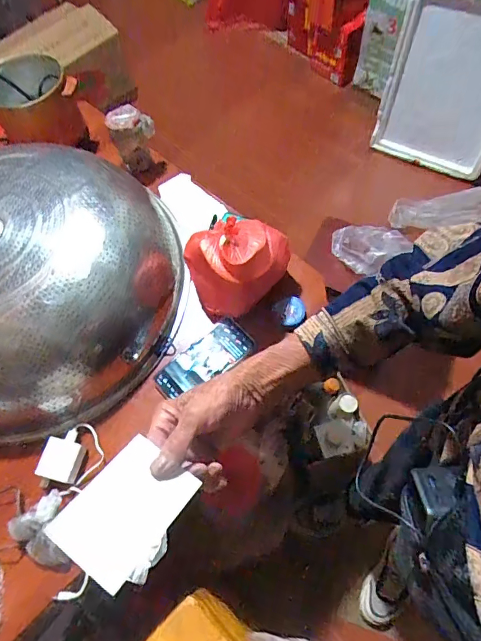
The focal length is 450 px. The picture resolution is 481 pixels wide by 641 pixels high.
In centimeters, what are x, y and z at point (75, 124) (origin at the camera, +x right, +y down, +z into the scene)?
(-35.6, -42.3, 96.5)

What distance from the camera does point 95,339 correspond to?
2.306ft

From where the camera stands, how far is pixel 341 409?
1116 millimetres

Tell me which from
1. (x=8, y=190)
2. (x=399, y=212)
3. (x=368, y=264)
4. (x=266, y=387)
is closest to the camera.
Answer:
(x=266, y=387)

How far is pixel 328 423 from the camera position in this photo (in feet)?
3.600

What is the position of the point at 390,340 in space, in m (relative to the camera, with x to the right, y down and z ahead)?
(0.142, 0.019, 0.422)

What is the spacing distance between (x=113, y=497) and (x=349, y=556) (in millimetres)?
1032

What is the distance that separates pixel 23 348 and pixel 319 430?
69.6cm

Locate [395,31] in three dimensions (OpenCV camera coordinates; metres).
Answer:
(0.550, -1.024, 1.587)

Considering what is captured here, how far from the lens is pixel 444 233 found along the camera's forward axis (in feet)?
1.356

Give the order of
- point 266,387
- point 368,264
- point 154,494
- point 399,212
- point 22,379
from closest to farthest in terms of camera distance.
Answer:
point 154,494
point 266,387
point 22,379
point 368,264
point 399,212

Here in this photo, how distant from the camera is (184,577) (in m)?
1.138

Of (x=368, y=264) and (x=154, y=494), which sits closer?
(x=154, y=494)

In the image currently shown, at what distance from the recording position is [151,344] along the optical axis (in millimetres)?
759

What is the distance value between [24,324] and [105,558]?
41.5cm

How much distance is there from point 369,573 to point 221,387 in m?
1.047

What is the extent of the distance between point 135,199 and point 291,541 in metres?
0.955

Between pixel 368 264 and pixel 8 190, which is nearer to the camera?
pixel 8 190

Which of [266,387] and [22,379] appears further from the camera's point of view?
[22,379]

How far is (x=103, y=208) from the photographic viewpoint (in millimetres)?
715

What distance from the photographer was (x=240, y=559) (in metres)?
1.174

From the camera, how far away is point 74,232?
0.696 metres

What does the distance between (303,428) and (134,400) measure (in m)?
0.536
